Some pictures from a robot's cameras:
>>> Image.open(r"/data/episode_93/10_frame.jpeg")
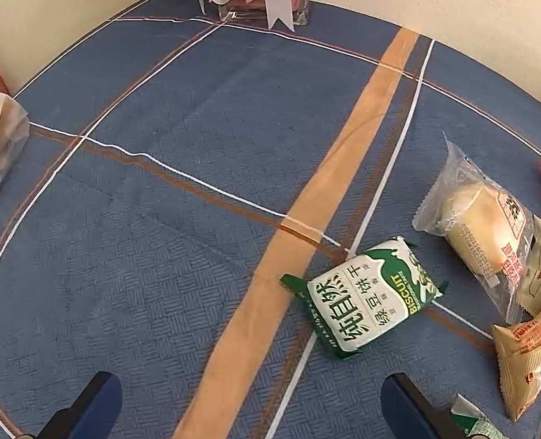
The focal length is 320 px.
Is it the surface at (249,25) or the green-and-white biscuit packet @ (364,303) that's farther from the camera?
Probably the surface at (249,25).
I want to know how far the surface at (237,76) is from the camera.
The depth is 11.0 inches.
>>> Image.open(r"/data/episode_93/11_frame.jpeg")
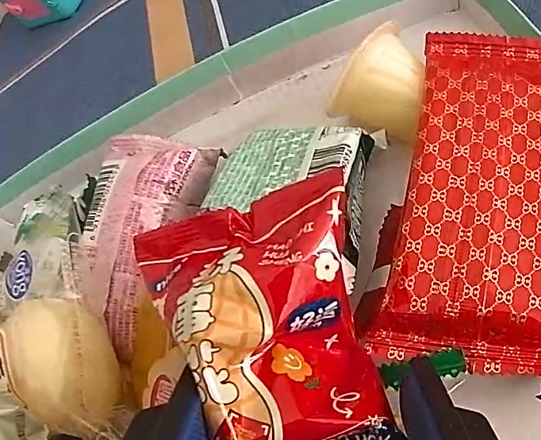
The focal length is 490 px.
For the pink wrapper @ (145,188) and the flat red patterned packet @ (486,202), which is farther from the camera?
That would be the pink wrapper.
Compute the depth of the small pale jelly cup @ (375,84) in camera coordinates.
The small pale jelly cup @ (375,84) sits about 6.7 inches away.
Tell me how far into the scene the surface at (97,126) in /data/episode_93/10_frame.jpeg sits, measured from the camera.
Roughly 9.8 inches.
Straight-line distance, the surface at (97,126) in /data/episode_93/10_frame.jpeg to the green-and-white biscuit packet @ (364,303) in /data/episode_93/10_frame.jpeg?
About 10.0 inches.
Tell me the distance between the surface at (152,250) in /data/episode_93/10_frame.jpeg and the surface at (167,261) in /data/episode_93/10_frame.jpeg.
Somewhere around 0.5 inches.
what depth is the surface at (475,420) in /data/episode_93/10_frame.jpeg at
Close to 4.6 inches.
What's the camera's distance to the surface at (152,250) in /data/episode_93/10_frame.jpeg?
I'd say 7.3 inches.
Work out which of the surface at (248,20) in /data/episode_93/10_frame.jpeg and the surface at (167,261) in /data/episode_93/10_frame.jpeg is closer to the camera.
The surface at (167,261) in /data/episode_93/10_frame.jpeg is nearer.
